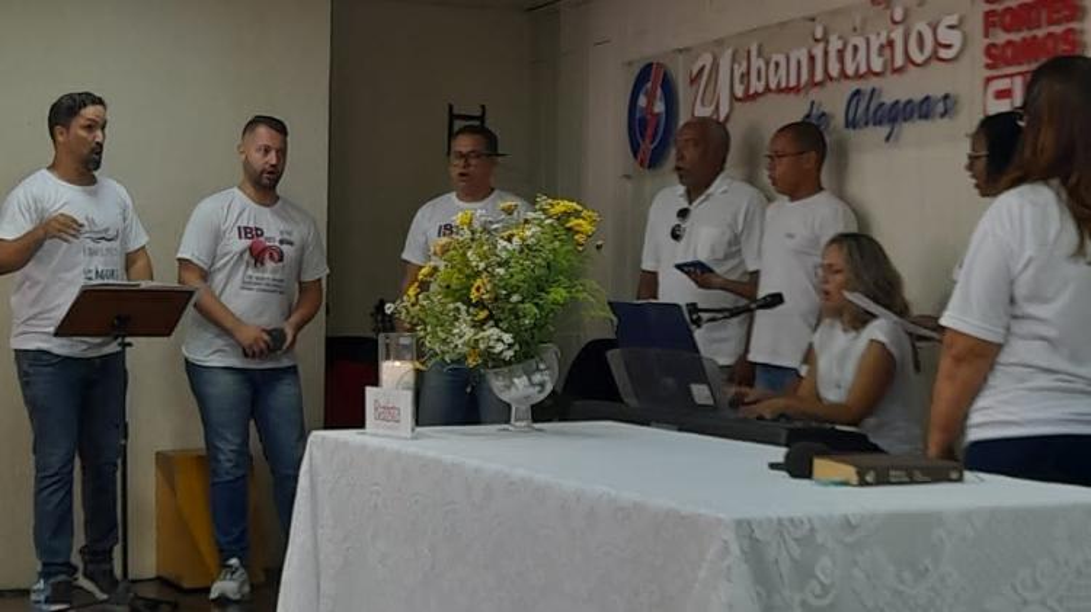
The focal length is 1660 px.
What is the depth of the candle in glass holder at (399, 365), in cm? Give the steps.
Opposite edges: (396, 332), (397, 389)
Physical span ≈ 11.8 cm
Span in the image = √((397 − 396)² + (389 − 332)²) = 57 px
Distance from the camera = focal length × physical span / span in the image = 1660 × 11.8 / 57 = 343.6 cm
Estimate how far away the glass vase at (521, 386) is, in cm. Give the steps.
Opposite edges: (488, 384), (559, 352)
Physical span ≈ 16.4 cm
Span in the image = √((559 − 488)² + (384 − 352)²) = 78 px
Distance from the camera = focal length × physical span / span in the image = 1660 × 16.4 / 78 = 349.0 cm
